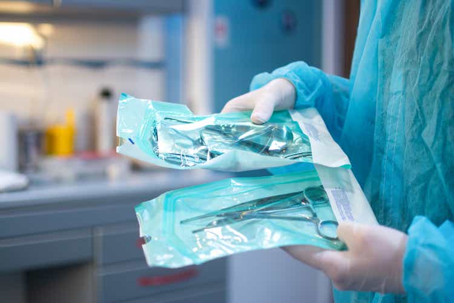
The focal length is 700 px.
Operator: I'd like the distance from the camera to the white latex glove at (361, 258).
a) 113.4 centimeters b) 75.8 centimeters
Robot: b
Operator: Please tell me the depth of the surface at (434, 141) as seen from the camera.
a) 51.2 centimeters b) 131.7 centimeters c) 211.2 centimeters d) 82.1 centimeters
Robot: d
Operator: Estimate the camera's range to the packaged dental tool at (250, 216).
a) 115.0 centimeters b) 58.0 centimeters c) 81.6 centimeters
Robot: c
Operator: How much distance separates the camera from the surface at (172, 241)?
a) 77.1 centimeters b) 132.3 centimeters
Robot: a
